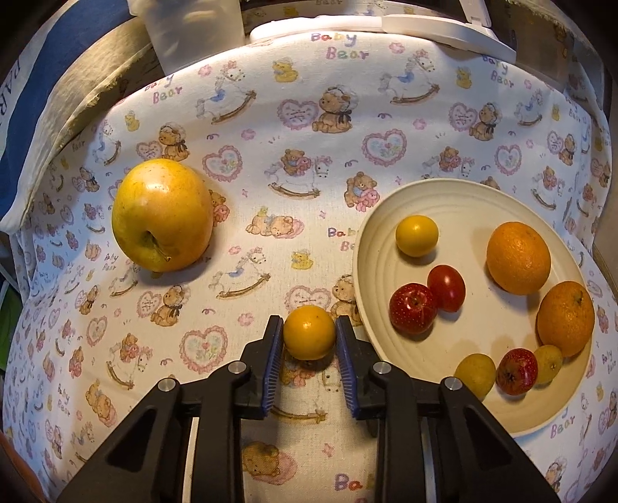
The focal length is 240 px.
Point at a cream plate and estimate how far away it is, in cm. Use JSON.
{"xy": [494, 322], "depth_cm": 11.1}
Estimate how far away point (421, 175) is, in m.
0.18
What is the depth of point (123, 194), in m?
0.12
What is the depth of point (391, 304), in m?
0.12
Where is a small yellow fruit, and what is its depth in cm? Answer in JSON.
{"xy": [308, 327], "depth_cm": 10.4}
